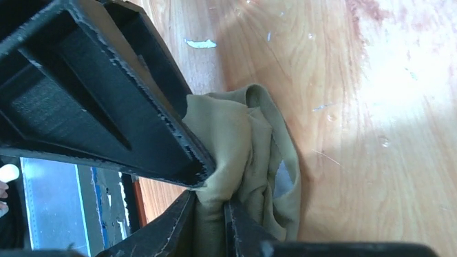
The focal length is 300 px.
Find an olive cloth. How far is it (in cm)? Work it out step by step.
Pixel: (235, 120)
Edge pixels: (198, 200), (300, 196)
Apparent size = √((300 - 198)² + (200 - 196)²) = 102 px
Real size ≈ 4.7 cm
Depth = focal length × real size / apparent size = 300 × 4.7 / 102 = 13.8 cm
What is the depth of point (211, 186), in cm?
12.4
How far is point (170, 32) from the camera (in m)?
0.206
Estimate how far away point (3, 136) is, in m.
0.107
